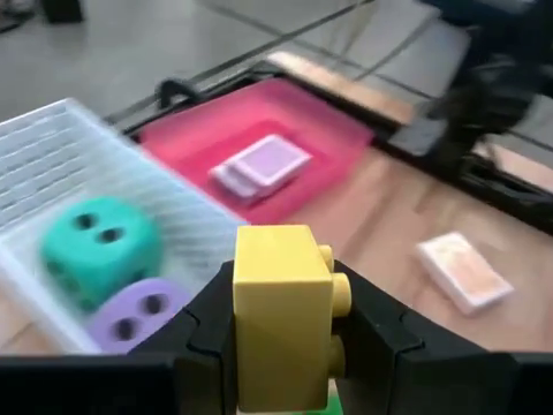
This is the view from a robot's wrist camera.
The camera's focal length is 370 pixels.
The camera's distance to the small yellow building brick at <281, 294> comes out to 7 cm.
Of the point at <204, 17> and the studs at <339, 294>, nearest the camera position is the studs at <339, 294>.
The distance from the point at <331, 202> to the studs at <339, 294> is 43 cm.
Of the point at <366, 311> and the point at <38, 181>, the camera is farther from the point at <38, 181>.
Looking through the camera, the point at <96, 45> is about 246 cm away.
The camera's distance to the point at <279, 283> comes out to 7 cm.
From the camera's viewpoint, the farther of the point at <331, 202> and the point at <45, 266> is the point at <331, 202>.
